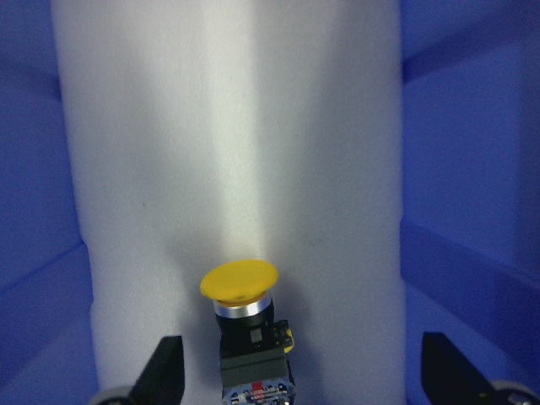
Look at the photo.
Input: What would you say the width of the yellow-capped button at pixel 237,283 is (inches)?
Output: 1.5 inches
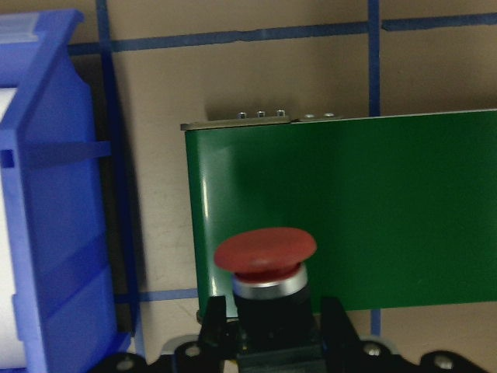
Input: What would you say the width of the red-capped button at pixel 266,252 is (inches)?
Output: 1.6 inches
